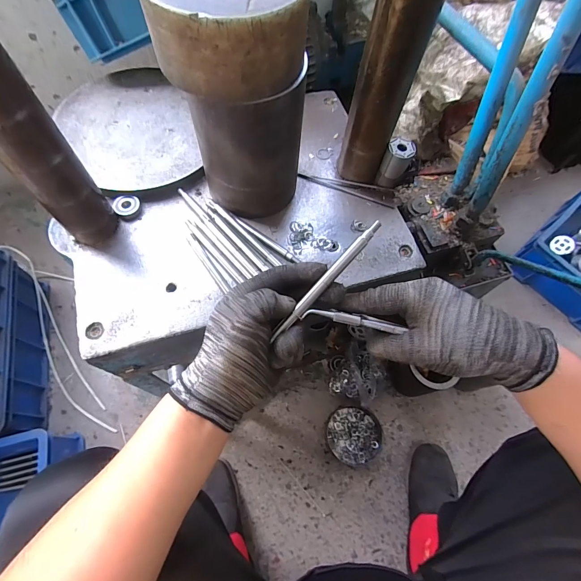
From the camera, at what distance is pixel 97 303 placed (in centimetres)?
42.2

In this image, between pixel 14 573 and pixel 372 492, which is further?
pixel 372 492

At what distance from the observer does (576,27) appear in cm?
34.3

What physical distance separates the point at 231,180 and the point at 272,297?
20.0cm

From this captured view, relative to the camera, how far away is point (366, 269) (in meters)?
0.462

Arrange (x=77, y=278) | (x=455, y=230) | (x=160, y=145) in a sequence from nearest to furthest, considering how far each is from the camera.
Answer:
(x=77, y=278), (x=160, y=145), (x=455, y=230)

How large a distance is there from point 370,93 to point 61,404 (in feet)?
2.894

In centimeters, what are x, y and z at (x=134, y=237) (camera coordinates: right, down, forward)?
(-21.6, -7.4, 46.6)

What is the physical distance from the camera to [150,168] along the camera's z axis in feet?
1.605

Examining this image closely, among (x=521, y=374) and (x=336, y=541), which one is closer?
(x=521, y=374)

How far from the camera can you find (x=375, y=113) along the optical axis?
16.34 inches

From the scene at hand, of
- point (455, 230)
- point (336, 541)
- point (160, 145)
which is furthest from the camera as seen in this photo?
point (336, 541)

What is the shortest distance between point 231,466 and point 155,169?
619mm

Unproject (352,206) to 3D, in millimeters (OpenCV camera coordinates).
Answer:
(92, -127, 505)

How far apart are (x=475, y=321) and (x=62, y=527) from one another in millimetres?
350

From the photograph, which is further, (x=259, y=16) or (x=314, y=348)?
(x=314, y=348)

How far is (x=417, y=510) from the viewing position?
0.680 m

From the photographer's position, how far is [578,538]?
1.069 ft

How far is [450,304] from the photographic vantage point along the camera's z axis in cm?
28.6

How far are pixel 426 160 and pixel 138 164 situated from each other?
52.8cm

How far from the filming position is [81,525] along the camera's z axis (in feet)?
0.792

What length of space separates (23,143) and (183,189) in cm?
20.3

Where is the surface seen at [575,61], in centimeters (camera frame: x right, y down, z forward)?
(78.4, -63.0, 92.5)
